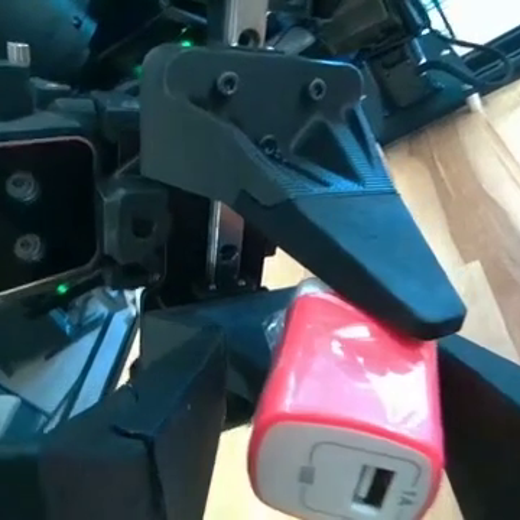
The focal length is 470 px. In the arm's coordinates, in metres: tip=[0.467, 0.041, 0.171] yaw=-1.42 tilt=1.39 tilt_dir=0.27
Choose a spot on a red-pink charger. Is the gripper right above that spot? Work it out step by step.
Red-pink charger: pixel (347, 445)
Spot straight below the gripper: (328, 337)
Error right in the image ≈ 0.005 m
Error up in the image ≈ -0.037 m
Image right, in the arm's axes = (cos(yaw), sin(yaw)) = (cos(-1.42), sin(-1.42)) = (0.150, -0.989)
Image up, in the arm's axes = (-sin(yaw), cos(yaw)) = (0.989, 0.150)
Move = error right × image right + error up × image up = 0.005 × (0.150, -0.989) + (-0.037) × (0.989, 0.150) = (-0.036, -0.010) m
Goal = tip + move = (0.467, 0.041) + (-0.036, -0.010) = (0.431, 0.031) m
Length of the move = √((-0.036)² + (-0.010)²) = 0.037 m
Lined up (within 0.02 m)? 0.037 ≥ 0.02, so no
